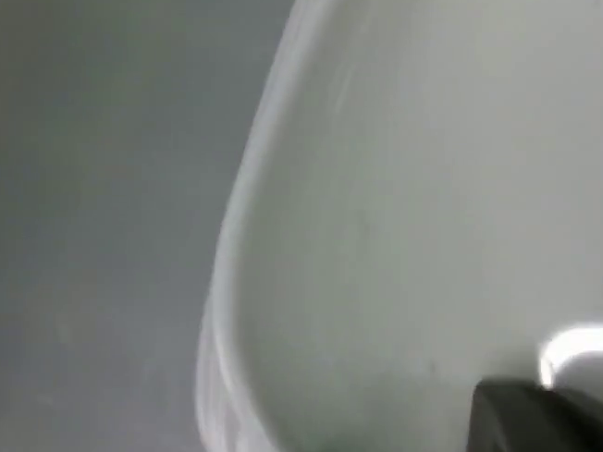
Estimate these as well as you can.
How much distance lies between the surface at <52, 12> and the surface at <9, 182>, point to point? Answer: roughly 4.5 cm
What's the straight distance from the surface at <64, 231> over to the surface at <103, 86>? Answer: roughly 3.8 cm
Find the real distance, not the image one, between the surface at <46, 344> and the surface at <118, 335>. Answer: roughly 1.6 cm
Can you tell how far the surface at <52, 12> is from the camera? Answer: roughly 20.4 cm
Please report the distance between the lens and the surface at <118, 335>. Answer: roughly 19.1 cm
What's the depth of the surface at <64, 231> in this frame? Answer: roughly 19.3 cm
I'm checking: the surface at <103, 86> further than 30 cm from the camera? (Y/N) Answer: N
